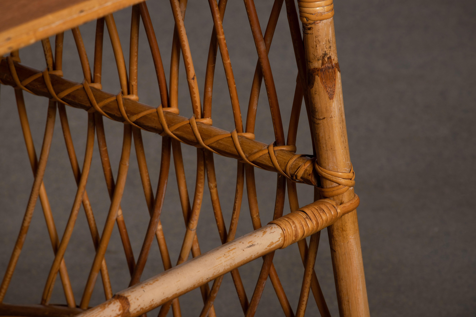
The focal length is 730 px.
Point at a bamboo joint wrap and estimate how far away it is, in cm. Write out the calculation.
Location: (312, 219)
Edges: (282, 231), (358, 199)
Span in pixels = √((358 - 282)² + (231 - 199)²) = 82 px
Real span ≈ 6.1 cm
Depth = focal length · real span / span in pixels = 730 · 6.1 / 82 = 54.3 cm
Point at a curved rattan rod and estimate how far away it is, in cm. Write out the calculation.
Location: (104, 149)
Edges: (97, 21), (131, 272)
Span in pixels = √((131 - 97)² + (272 - 21)²) = 253 px
Real span ≈ 25.4 cm
Depth = focal length · real span / span in pixels = 730 · 25.4 / 253 = 73.3 cm
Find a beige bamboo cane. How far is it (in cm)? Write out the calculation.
Location: (43, 195)
Edges: (16, 89), (72, 305)
Span in pixels = √((72 - 16)² + (305 - 89)²) = 223 px
Real span ≈ 23.8 cm
Depth = focal length · real span / span in pixels = 730 · 23.8 / 223 = 77.9 cm
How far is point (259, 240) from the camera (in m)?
0.528
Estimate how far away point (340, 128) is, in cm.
53.6
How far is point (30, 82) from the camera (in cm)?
69.9
